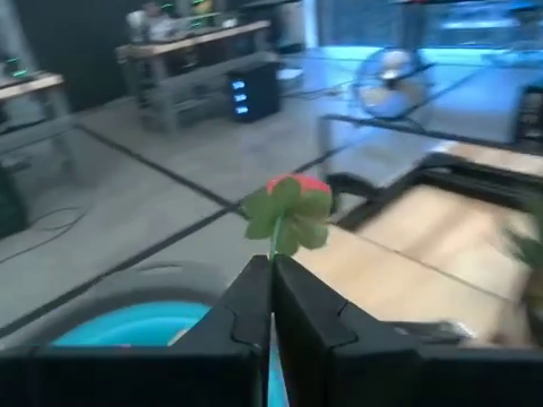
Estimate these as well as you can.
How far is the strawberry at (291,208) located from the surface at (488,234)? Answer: approx 0.43 metres
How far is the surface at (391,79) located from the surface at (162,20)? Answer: approx 1.99 metres
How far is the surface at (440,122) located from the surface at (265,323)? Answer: approx 3.07 metres
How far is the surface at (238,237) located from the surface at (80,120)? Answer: approx 2.94 metres
